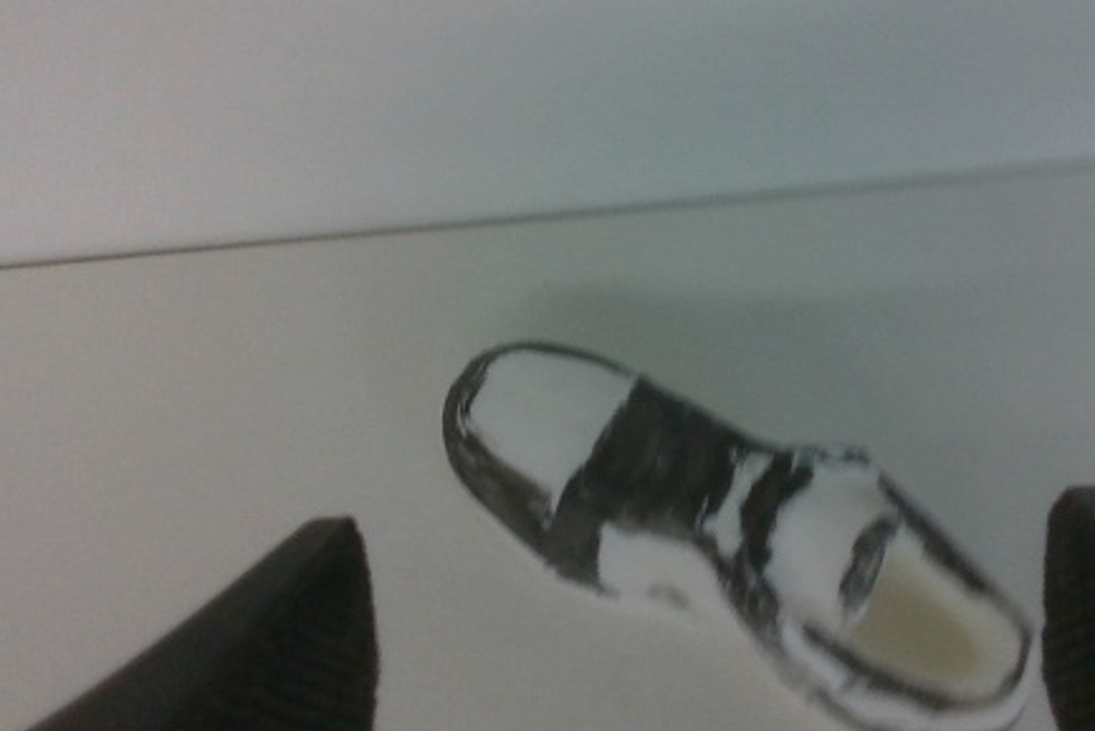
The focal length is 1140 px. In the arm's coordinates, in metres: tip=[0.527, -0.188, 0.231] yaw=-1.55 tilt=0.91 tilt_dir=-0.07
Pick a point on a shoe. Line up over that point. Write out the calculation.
Shoe: pixel (620, 479)
Going straight down, the gripper lands: below the image
Gap right in the image ≈ -0.006 m
Gap up in the image ≈ 0.068 m
Image right, in the arm's axes = (cos(yaw), sin(yaw)) = (cos(-1.55), sin(-1.55)) = (0.021, -1.000)
Image up, in the arm's axes = (-sin(yaw), cos(yaw)) = (1.000, 0.021)
Move = gap right × image right + gap up × image up = -0.006 × (0.021, -1.000) + 0.068 × (1.000, 0.021) = (0.068, 0.007) m
New position = tip + move = (0.527, -0.188) + (0.068, 0.007) = (0.595, -0.181) m
Length of the move = √(0.068² + 0.007²) = 0.068 m
Lined up already (within 0.02 m)? 0.068 ≥ 0.02, so no
